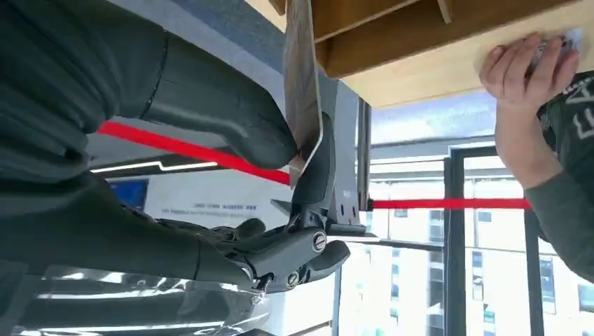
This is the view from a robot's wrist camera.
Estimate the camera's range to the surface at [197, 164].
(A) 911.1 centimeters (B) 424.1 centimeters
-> B
